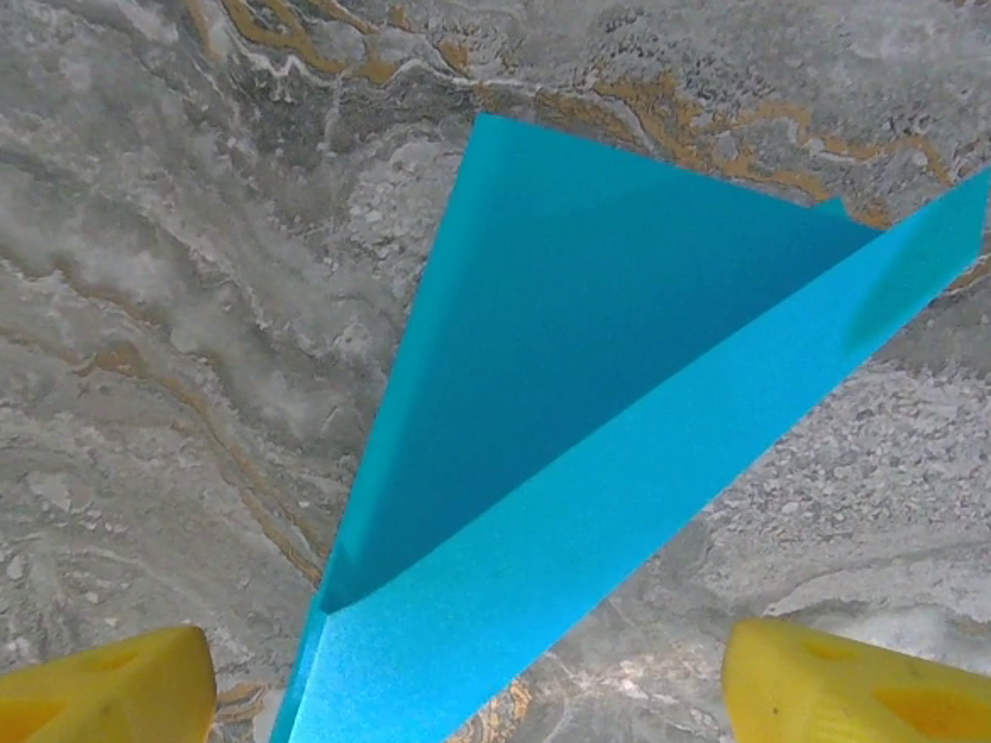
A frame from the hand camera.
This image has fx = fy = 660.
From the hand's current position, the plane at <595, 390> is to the right.
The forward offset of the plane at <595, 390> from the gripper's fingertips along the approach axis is 0.05m.
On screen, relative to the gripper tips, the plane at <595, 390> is higher.
